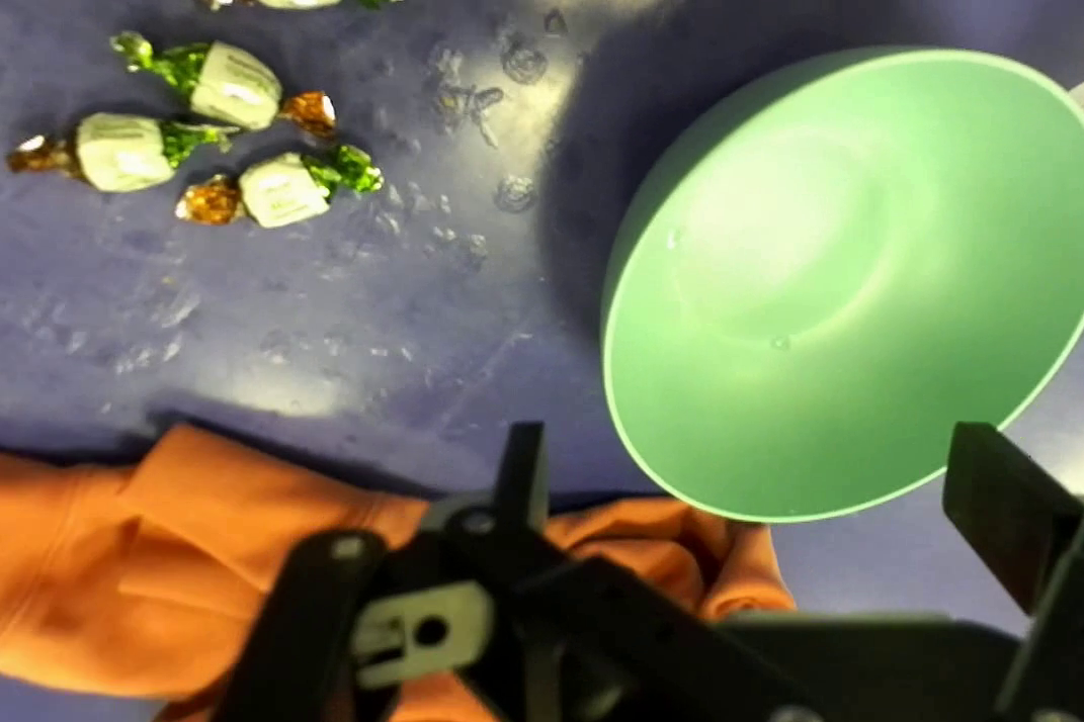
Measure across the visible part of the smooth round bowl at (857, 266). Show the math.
Actual size ≈ 15.9 cm
Edge pixels: (623, 438), (1077, 107)
Apparent size = √((1077 − 623)² + (438 − 107)²) = 562 px
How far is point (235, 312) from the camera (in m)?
0.26
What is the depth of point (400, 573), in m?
0.11
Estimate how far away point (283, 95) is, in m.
0.22
